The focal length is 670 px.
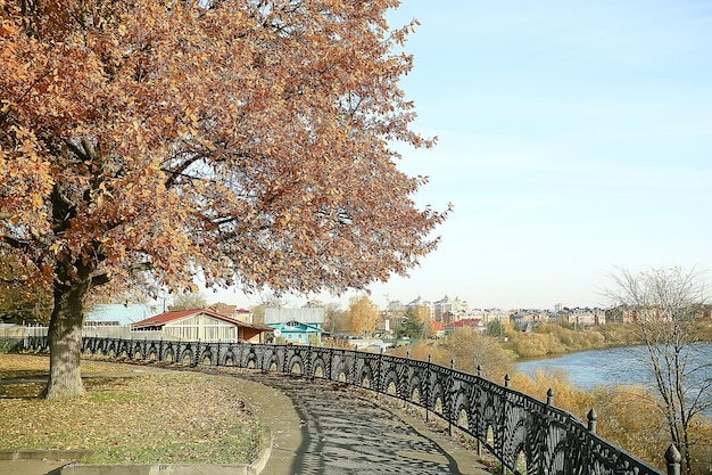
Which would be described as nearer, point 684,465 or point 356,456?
point 356,456

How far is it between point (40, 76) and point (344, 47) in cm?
635

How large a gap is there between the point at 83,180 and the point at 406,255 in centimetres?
767

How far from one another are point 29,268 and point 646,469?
12.8 metres

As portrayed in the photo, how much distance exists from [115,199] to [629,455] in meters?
7.96

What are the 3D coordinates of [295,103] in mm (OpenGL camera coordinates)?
(-1178, 2598, -13000)

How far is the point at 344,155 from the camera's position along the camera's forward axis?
13578 millimetres

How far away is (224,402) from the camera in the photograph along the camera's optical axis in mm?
15992

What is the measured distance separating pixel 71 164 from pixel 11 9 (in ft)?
9.61

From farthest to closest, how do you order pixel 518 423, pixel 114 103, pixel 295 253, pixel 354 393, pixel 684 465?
pixel 684 465
pixel 354 393
pixel 295 253
pixel 114 103
pixel 518 423

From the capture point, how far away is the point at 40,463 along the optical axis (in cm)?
970

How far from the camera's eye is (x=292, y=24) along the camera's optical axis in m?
15.5

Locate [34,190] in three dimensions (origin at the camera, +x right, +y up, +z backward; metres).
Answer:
(-4.80, 0.70, -10.04)

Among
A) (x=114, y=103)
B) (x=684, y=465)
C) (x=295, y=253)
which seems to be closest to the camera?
(x=114, y=103)

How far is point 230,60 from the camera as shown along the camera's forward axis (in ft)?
41.8

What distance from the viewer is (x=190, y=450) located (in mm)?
9664

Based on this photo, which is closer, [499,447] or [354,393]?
[499,447]

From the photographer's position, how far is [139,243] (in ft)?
33.8

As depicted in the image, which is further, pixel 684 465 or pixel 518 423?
pixel 684 465

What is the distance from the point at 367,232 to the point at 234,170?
3353 mm

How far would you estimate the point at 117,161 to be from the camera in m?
12.0

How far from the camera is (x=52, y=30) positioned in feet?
39.4

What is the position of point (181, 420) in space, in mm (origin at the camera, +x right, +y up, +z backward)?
(-3311, -3473, -12734)
